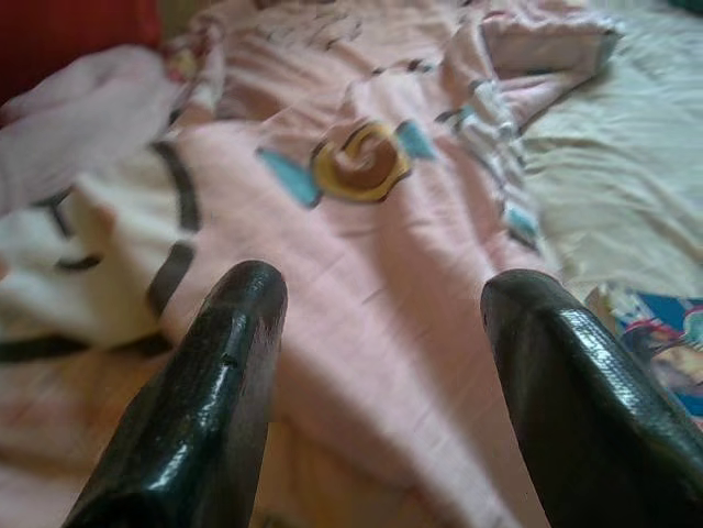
1. quick check: the spot at pixel x=164, y=212 or the spot at pixel x=237, y=157 closer to cam?
the spot at pixel x=164, y=212
2. Tell me the distance from the camera to the spot at pixel x=419, y=30. (Unit: mm)
~635 mm
3. depth from camera for the spot at pixel x=119, y=348
(Unit: mm)
~193 mm
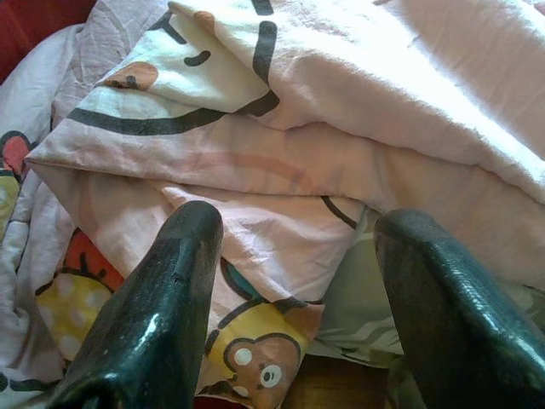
4. Tell me the distance from the camera to the spot at pixel x=266, y=159. (Unit: mm)
~214 mm
5. depth from camera for the spot at pixel x=442, y=169
(Unit: mm)
~195 mm
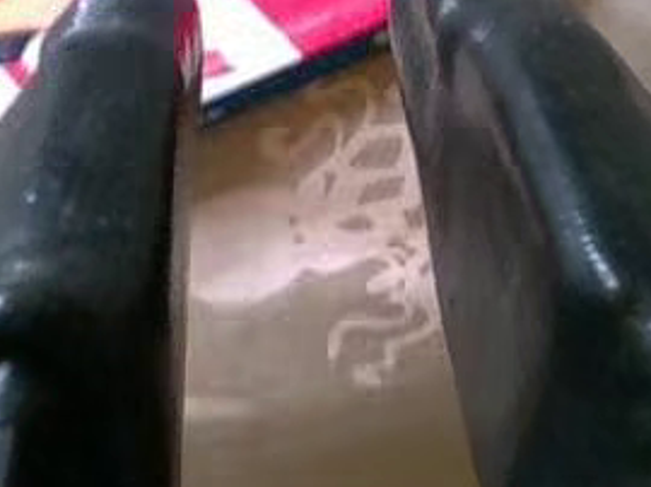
6. Tell me the distance from the camera to the spot at pixel x=259, y=362. (Unit: mm)
~185 mm
7. depth from camera for the spot at pixel x=348, y=480
(Unit: mm)
~191 mm
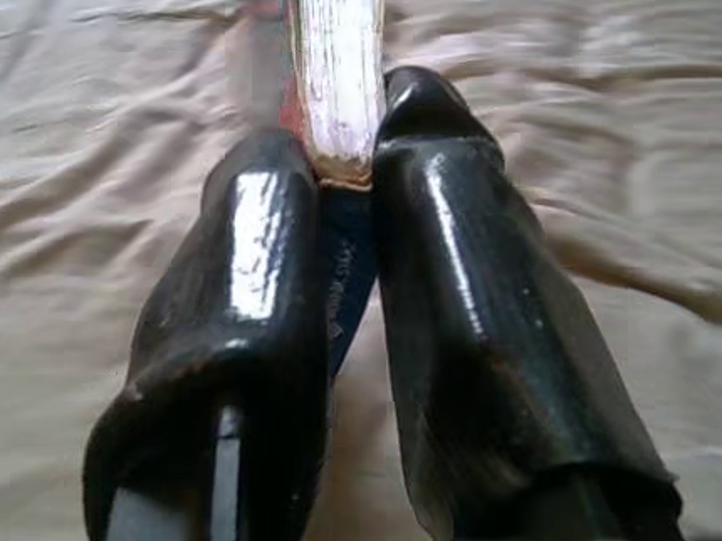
8. Tell me the distance from the camera to the spot at pixel x=385, y=180. (Unit: mm)
~78 mm
9. depth from camera for the spot at pixel x=204, y=118
(Unit: mm)
~440 mm
